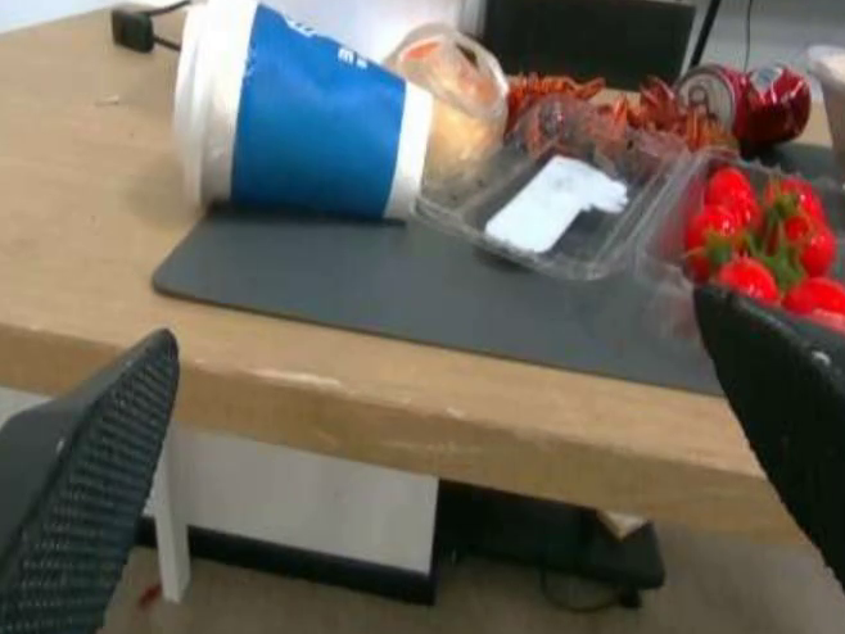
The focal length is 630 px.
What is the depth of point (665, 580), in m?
1.168
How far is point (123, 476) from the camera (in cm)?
9.5
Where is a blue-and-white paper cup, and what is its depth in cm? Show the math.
Position in the image: (292, 121)
Endpoints: (176, 89), (432, 111)
Span in pixels = √((432 - 176)² + (111 - 89)²) = 257 px
Physical span ≈ 12.1 cm
Distance = focal length · physical span / span in pixels = 630 · 12.1 / 257 = 29.7 cm
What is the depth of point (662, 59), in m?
0.669
